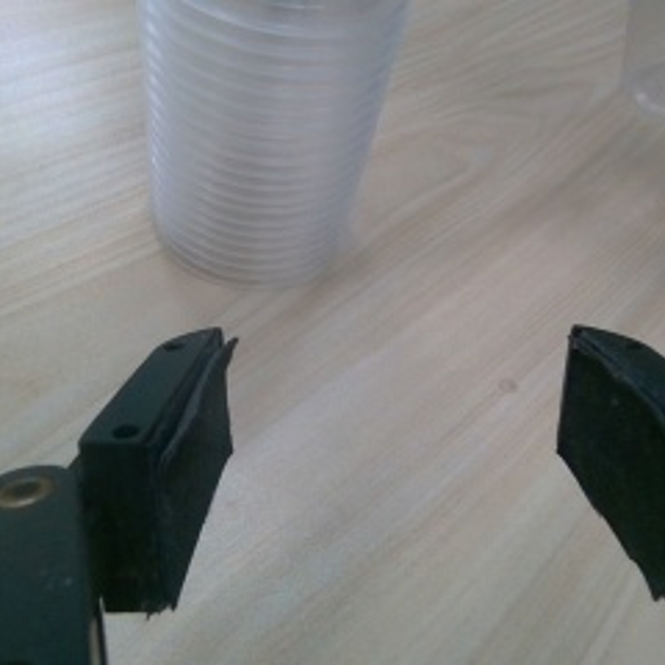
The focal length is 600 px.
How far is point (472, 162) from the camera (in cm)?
27.4
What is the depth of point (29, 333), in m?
0.180
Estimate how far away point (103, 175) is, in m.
0.222
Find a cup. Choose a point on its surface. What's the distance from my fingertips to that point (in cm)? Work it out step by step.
Where the fingertips would meet: at (389, 372), depth ≈ 11.4 cm
Cup: at (267, 67), depth ≈ 14.1 cm
Ahead = object depth − fingertip depth = 14.1 − 11.4 = 2.7 cm
Right of the fingertips ≈ -2.6 cm
Down from the fingertips ≈ -7.0 cm
Straight-line distance = √(ahead² + right² + down²) = √(2.7² + (-2.6)² + (-7.0)²) = 7.9 cm
